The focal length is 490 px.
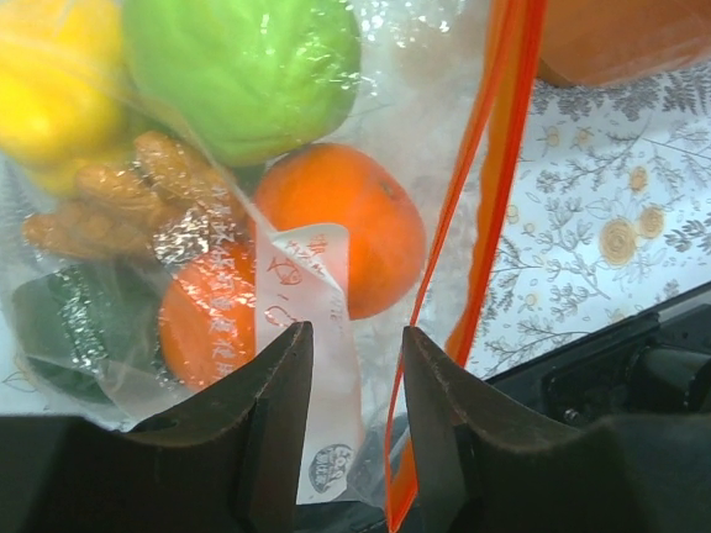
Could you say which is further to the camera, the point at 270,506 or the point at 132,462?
the point at 270,506

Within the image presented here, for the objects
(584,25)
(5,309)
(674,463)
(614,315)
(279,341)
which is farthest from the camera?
(614,315)

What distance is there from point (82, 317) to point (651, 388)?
393 millimetres

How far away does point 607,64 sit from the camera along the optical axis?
0.302 m

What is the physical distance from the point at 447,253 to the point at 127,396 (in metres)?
0.222

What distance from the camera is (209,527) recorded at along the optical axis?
58mm

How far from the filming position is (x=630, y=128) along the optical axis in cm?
39.1

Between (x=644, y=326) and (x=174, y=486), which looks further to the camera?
(x=644, y=326)

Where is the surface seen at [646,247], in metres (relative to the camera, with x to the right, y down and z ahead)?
(0.246, -0.016, 0.404)

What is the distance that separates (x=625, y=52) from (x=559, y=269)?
157 millimetres

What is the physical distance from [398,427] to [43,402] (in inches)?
8.44

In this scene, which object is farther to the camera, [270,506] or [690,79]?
[690,79]

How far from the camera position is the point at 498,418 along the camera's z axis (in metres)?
0.077

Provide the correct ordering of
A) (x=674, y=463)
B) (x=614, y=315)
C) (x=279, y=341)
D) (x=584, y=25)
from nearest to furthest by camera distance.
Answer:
1. (x=674, y=463)
2. (x=279, y=341)
3. (x=584, y=25)
4. (x=614, y=315)

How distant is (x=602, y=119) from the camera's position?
1.252ft

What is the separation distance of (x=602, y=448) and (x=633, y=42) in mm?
310

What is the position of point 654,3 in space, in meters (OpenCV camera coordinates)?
(0.151, -0.132, 0.242)

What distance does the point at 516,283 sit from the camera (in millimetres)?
362

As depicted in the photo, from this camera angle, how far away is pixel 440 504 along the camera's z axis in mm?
77

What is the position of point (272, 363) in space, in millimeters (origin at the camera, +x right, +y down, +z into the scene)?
(-18, 22, 107)

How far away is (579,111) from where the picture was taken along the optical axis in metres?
0.373

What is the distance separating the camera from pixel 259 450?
0.245 feet
